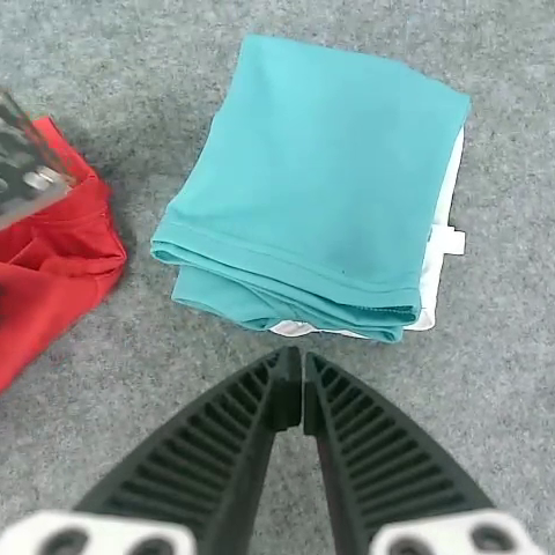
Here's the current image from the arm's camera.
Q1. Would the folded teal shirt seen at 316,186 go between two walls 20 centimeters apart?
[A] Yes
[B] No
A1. A

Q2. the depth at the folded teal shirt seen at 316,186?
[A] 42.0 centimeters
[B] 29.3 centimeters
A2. B

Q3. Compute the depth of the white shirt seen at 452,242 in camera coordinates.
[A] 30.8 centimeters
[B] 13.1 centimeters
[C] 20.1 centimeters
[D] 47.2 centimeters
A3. A

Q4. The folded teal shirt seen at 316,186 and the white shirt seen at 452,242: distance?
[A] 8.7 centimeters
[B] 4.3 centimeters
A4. A

